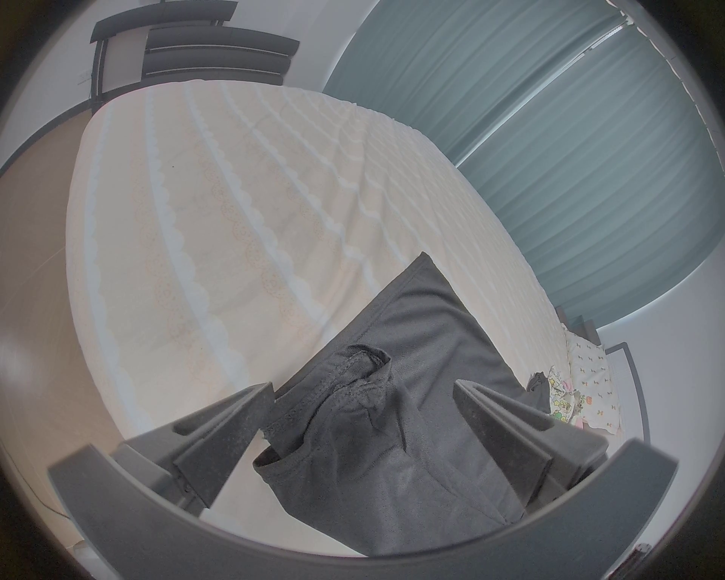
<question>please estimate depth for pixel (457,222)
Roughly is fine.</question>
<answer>approximately 18 inches</answer>
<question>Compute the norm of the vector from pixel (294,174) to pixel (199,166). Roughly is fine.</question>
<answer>approximately 5 inches</answer>
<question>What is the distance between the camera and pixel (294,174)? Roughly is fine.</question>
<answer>approximately 9 inches</answer>
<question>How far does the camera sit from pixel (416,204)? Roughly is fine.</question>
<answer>approximately 15 inches</answer>
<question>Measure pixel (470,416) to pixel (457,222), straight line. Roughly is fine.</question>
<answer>approximately 20 inches</answer>
